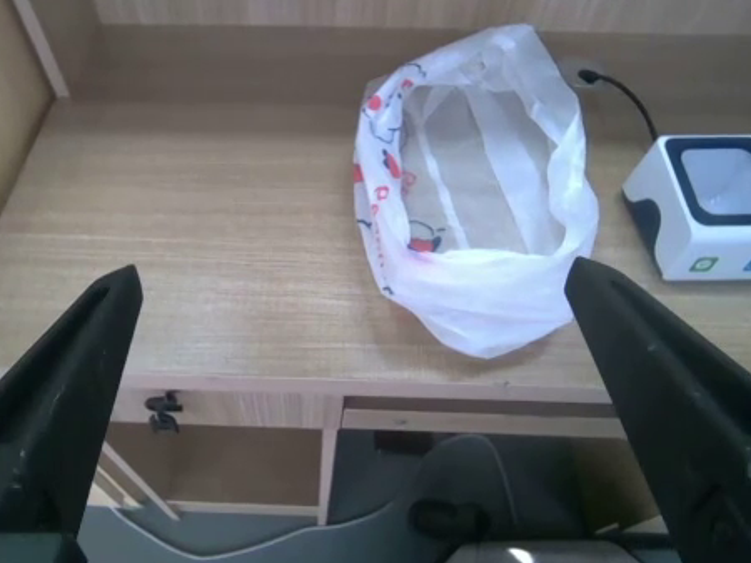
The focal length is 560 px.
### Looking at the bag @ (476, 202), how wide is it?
~206 millimeters

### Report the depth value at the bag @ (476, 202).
~512 millimeters

